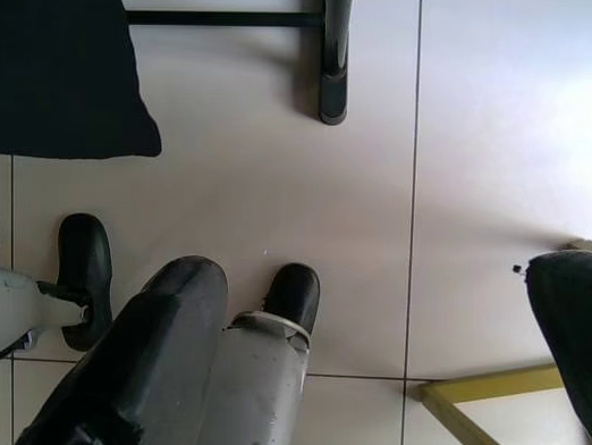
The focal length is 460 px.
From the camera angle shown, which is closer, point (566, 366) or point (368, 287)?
point (566, 366)

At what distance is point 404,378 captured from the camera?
0.659 meters

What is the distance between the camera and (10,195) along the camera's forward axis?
67.8cm

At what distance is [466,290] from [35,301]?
0.540 meters

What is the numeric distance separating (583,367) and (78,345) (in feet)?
2.215

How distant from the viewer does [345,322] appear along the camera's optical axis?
66.3 cm

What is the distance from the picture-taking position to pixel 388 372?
2.166 ft

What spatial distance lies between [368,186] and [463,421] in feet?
1.056

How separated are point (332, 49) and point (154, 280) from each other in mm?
515

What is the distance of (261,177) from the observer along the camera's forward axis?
0.655 metres

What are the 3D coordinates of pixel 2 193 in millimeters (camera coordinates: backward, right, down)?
(-678, -428, -42)

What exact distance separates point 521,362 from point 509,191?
9.65 inches

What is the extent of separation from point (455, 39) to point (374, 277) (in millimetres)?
345

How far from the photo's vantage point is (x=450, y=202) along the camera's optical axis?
643 millimetres

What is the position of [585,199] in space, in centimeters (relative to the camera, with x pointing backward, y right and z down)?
(-63.3, 40.5, -3.2)

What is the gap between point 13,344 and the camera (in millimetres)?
443

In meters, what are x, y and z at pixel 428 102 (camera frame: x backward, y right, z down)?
(-0.633, 0.182, -0.165)

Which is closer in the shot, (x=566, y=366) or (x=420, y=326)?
(x=566, y=366)

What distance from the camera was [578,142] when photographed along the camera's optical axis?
0.628m

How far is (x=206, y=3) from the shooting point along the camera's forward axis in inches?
25.00

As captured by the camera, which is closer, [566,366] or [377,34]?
[566,366]
